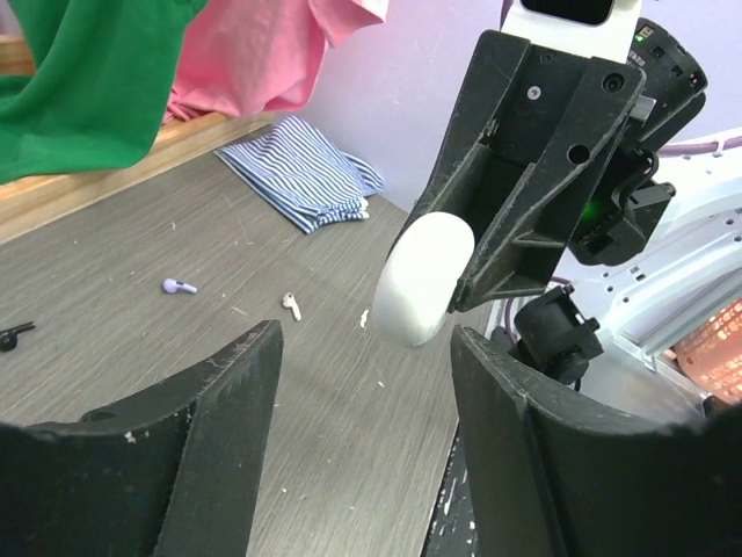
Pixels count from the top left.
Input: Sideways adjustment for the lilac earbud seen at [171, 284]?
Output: 0.199 m to the left
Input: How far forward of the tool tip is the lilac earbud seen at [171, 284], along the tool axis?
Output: 0.202 m
